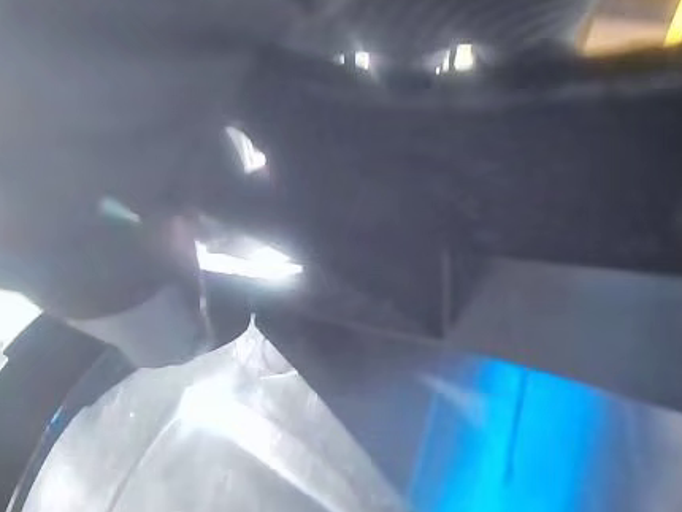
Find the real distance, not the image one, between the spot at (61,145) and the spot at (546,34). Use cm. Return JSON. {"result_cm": 7}
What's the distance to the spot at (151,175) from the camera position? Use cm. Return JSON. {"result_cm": 7}
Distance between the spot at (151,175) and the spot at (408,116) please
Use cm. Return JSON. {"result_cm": 4}
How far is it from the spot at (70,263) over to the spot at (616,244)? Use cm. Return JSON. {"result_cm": 8}
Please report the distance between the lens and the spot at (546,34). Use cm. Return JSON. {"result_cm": 8}
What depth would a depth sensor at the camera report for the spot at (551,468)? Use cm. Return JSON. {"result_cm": 12}
